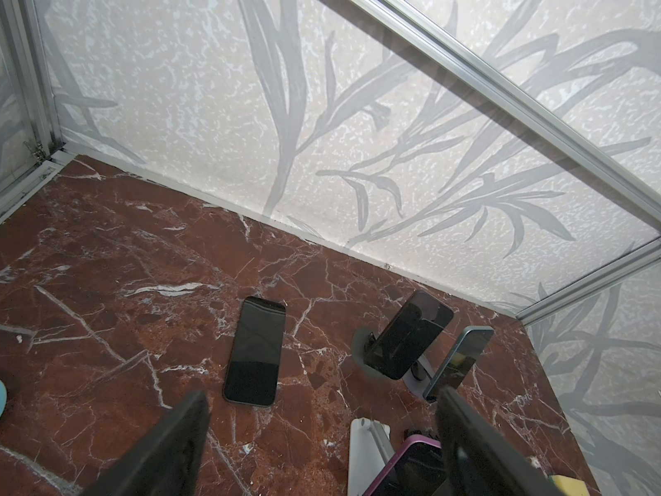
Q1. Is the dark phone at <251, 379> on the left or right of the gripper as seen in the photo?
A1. left

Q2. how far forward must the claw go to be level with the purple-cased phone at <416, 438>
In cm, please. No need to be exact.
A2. 11 centimetres

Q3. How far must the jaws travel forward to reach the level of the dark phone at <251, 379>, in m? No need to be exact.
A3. 0.21 metres

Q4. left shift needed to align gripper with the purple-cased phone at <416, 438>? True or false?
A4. false

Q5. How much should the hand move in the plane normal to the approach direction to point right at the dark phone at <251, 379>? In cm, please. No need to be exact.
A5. left 10 centimetres / down 24 centimetres

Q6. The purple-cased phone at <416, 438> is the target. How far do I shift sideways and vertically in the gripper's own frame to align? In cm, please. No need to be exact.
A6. right 10 centimetres / down 21 centimetres

